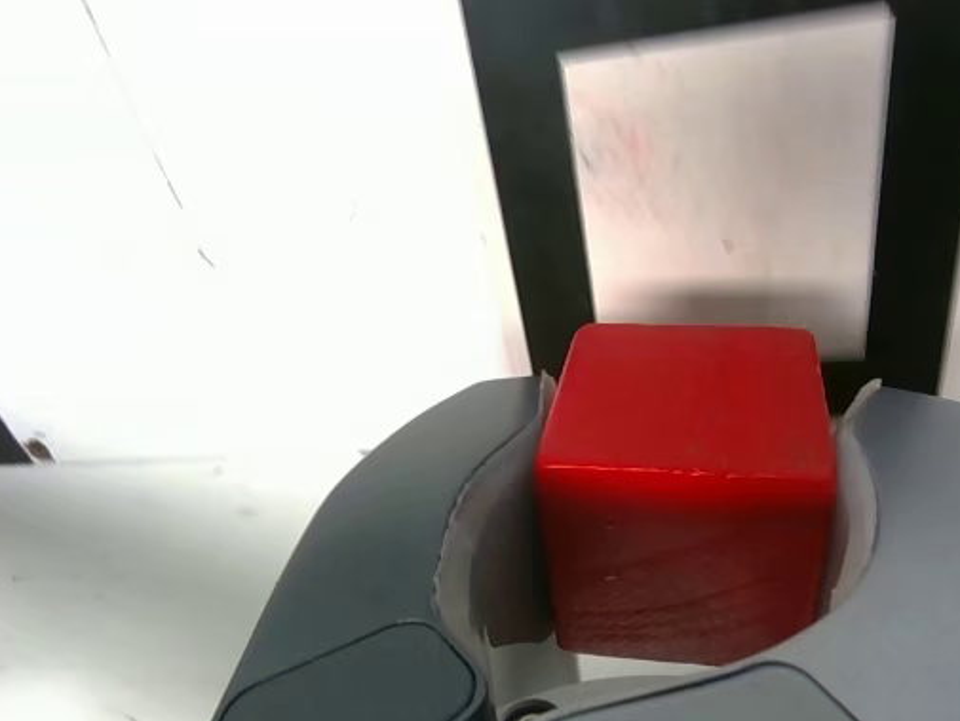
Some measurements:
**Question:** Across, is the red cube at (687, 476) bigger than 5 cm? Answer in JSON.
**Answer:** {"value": false}

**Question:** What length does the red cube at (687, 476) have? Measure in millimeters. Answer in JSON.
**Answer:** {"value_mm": 54}

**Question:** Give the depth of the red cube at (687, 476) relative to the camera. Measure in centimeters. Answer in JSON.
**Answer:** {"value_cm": 10}

